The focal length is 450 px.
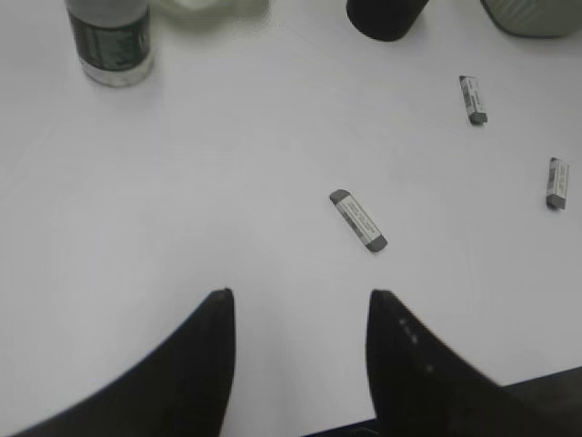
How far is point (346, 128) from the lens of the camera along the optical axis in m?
0.434

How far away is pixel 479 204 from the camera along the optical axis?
44.0 centimetres

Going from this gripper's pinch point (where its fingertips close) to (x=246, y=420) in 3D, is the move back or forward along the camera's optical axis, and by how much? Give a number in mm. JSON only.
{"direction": "forward", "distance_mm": 195}

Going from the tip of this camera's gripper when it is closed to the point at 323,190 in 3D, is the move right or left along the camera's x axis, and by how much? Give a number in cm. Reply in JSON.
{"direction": "right", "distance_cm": 2.7}

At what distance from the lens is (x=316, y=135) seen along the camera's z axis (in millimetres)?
422

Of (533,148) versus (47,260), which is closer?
(47,260)

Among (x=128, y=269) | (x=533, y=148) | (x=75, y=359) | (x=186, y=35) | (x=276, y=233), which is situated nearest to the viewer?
(x=75, y=359)

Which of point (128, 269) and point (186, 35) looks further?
point (186, 35)

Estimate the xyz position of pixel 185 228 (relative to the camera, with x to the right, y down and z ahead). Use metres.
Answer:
(-0.084, 0.021, 0.356)

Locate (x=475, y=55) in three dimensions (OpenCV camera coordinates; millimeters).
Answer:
(212, -169, 519)

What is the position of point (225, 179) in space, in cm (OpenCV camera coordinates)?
(-5.6, -2.0, 38.1)

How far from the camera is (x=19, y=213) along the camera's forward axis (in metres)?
0.330

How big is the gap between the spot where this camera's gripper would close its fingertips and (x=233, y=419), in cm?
23.1

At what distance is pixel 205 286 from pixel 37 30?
10.60 inches

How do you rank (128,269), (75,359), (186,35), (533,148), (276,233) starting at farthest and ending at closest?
(533,148) > (186,35) > (276,233) > (128,269) > (75,359)

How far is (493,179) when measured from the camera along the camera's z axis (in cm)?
45.6

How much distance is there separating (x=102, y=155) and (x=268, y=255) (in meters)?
0.157

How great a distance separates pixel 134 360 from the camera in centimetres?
31.2

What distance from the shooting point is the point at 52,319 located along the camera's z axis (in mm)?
309

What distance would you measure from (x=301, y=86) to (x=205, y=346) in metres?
0.381

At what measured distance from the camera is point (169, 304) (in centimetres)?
33.1

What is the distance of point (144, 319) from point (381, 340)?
0.258 m

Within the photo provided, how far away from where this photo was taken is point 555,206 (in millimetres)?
462

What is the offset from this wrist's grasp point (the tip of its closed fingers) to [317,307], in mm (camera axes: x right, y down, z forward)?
(19, 52, 238)

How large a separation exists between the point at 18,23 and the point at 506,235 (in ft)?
1.586

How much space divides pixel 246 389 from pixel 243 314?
0.052 meters

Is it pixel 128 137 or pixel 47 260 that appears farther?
pixel 128 137
